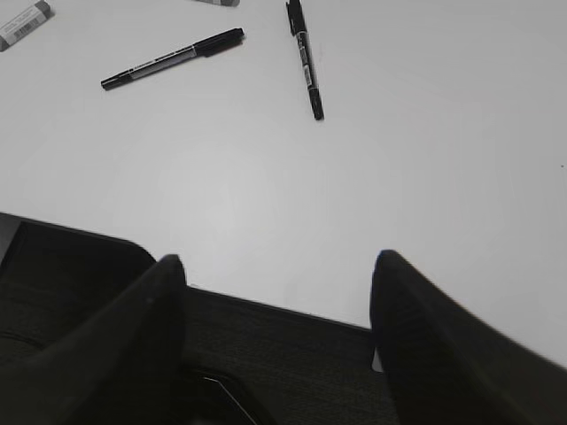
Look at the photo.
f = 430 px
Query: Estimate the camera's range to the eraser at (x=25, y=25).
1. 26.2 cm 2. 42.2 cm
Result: 2
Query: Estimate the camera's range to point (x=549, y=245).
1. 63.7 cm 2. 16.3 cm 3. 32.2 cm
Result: 3
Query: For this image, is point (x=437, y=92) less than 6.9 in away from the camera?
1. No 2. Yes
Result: 1
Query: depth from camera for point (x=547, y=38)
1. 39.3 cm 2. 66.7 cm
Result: 1
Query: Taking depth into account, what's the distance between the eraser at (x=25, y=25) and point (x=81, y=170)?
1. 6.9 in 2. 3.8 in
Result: 1
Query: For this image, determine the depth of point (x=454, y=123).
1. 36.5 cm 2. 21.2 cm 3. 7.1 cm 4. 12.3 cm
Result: 1
